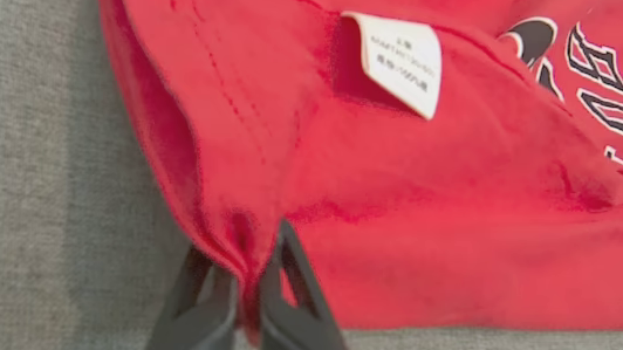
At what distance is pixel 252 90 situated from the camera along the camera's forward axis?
13.5 cm

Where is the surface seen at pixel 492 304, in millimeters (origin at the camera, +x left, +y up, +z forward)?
(-53, -39, 177)

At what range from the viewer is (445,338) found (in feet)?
0.545

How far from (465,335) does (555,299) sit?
0.046 m

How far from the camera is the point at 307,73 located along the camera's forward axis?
151mm

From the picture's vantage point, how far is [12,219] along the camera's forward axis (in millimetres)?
102

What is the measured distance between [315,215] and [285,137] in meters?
0.021

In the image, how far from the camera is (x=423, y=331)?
161 millimetres

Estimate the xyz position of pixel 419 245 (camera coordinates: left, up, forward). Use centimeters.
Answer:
(-2.8, -1.9, 15.8)

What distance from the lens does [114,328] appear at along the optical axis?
0.109 metres

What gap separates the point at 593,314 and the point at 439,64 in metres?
0.109

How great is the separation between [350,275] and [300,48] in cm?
6.1

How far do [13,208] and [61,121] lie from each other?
2.2 cm

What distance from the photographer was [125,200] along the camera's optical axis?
0.118m

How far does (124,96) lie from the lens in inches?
4.70

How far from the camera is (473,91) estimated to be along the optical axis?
0.182m

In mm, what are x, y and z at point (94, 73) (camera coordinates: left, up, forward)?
(48, 23, 122)
